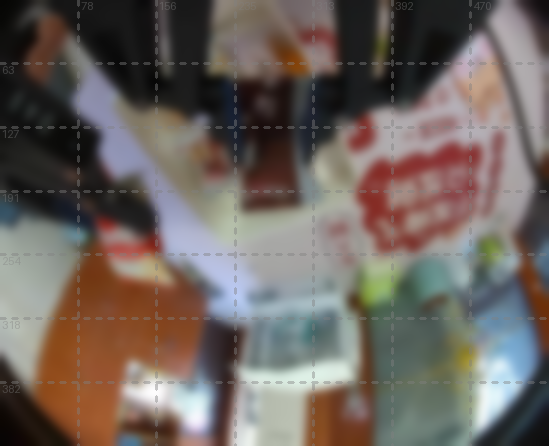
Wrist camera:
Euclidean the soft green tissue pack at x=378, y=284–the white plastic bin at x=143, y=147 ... 0.551 m.
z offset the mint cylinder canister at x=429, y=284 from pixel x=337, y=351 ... 0.065 m.
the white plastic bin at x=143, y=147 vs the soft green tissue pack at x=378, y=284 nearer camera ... The white plastic bin.
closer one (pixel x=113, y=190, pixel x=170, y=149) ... Pixel x=113, y=190.
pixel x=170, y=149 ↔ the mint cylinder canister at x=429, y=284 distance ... 0.644 m.
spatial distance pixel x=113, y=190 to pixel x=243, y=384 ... 3.278 m.
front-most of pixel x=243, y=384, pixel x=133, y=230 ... Pixel x=133, y=230.
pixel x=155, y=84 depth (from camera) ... 0.061 m.
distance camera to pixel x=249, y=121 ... 0.104 m.
